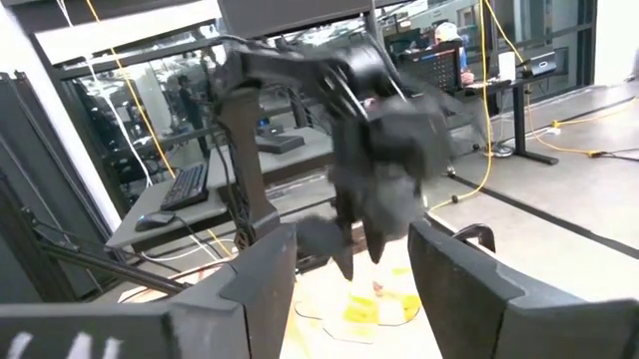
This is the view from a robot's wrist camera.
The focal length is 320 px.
Prompt: How much more depth does pixel (136, 163) have than pixel (349, 115)?
Response: 307.3 centimetres

Prompt: hey which is further back, pixel (41, 267) or pixel (186, 153)
Response: pixel (186, 153)

Prompt: What's farther from the viewpoint: pixel (358, 259) or pixel (46, 97)?
Response: pixel (46, 97)

Prompt: Quick one: depth of pixel (410, 297)?
Response: 54.0 centimetres

Prompt: Estimate the real-world distance between pixel (358, 259) and pixel (136, 163).
Response: 349.7 centimetres

Prompt: Pixel (46, 97) to pixel (410, 297), how far?
Response: 351.3 centimetres

